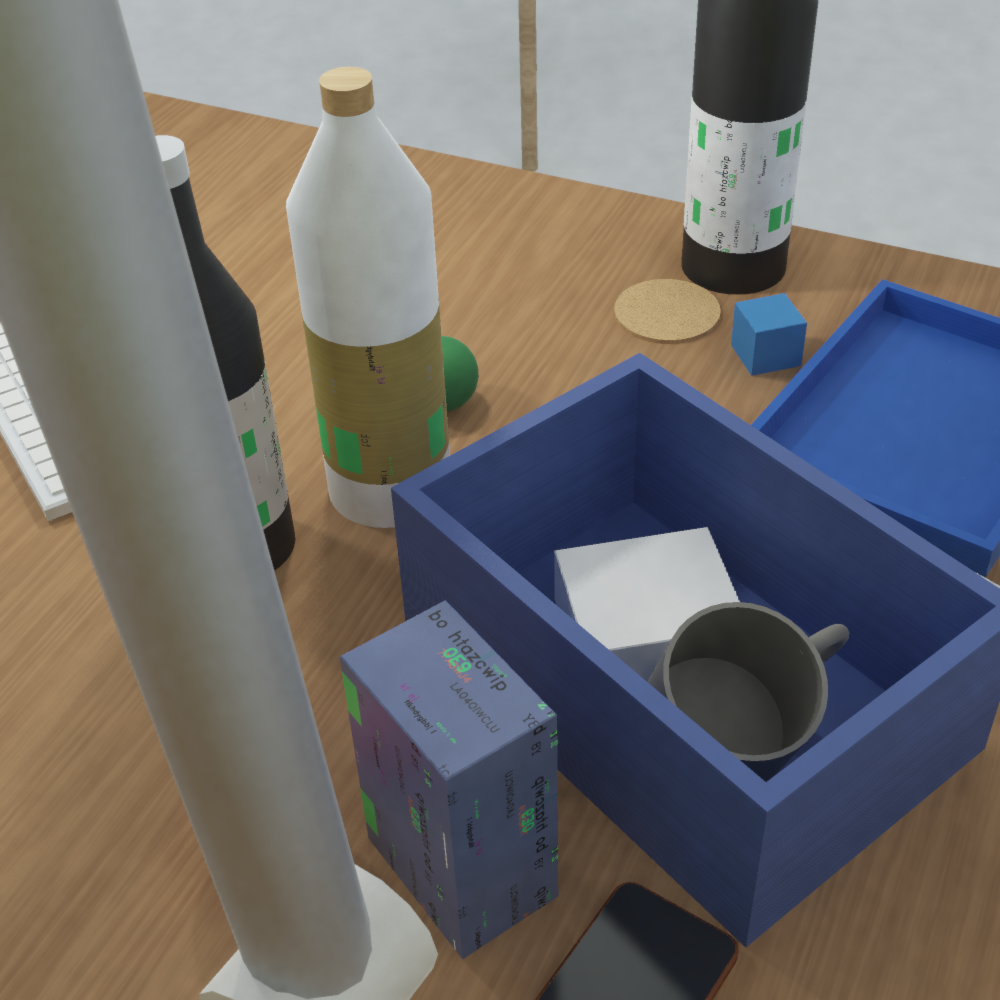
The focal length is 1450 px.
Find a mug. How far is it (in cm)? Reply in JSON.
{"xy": [749, 680], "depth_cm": 83.9}
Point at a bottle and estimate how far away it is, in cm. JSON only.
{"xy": [368, 303], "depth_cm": 87.8}
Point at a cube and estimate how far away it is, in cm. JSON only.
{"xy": [768, 334], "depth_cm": 109.3}
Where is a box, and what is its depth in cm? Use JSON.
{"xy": [455, 774], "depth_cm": 65.8}
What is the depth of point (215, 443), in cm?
40.4
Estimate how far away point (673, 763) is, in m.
0.73
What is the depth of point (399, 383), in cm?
92.4
